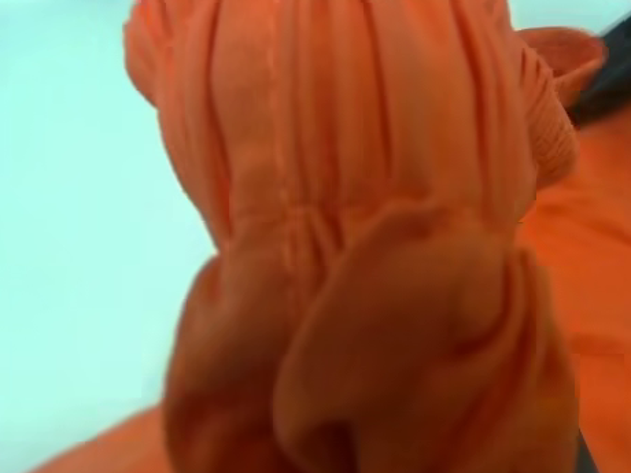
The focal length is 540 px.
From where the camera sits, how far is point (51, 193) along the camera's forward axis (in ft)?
1.039

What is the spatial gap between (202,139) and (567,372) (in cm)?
5.3

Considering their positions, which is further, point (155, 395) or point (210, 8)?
point (155, 395)

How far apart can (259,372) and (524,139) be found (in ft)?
0.143

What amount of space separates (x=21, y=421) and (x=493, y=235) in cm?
22.6

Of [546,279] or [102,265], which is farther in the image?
[102,265]

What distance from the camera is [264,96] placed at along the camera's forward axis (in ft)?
0.195

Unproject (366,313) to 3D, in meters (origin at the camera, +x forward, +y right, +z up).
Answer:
(0.055, 0.005, -0.008)

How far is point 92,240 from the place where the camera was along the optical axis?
28.5 cm

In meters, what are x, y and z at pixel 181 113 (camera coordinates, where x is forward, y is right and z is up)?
(0.066, -0.016, 0.015)

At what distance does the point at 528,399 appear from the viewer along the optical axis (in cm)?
6.0

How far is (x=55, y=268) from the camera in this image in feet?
0.909

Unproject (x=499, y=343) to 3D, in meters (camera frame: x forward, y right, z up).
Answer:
(0.059, 0.021, -0.012)

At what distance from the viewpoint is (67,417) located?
221mm

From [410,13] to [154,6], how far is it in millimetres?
35

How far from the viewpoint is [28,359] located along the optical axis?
0.801 ft

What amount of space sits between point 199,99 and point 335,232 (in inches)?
0.90

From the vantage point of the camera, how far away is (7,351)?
0.818 feet

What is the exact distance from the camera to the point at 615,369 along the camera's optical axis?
0.155 meters
